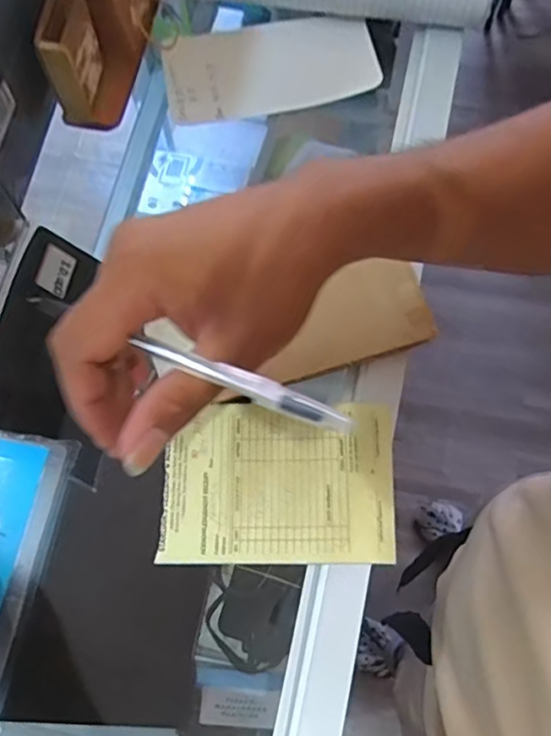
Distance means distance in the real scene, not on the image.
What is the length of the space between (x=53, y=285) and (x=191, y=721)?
0.41m

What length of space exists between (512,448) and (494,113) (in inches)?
40.41

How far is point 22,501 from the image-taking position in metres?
0.37

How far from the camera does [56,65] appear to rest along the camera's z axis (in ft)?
1.45

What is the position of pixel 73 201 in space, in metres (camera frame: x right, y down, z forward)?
(-0.300, -0.230, 0.952)

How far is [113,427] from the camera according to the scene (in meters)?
0.27

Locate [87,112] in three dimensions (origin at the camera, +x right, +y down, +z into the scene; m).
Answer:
(-0.135, -0.174, 0.473)

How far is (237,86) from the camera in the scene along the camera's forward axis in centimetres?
50.8

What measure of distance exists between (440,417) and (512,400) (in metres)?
0.20

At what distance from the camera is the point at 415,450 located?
143.7 cm

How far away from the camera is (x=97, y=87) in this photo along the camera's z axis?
1.586 ft

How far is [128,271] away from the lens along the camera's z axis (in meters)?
0.24

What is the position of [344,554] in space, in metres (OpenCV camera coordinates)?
(0.042, 0.116, 0.342)

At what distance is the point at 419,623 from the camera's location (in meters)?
0.52

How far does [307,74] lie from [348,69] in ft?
0.11

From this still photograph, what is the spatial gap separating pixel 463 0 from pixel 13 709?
630 mm

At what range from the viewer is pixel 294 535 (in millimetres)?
351

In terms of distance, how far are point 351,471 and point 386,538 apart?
47 mm
